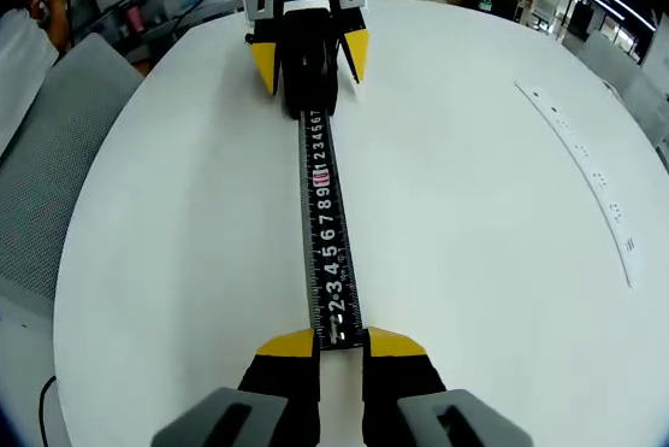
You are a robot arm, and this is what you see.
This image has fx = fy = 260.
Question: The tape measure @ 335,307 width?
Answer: 0.024 meters.

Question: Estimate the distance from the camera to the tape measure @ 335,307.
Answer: 0.120 meters.

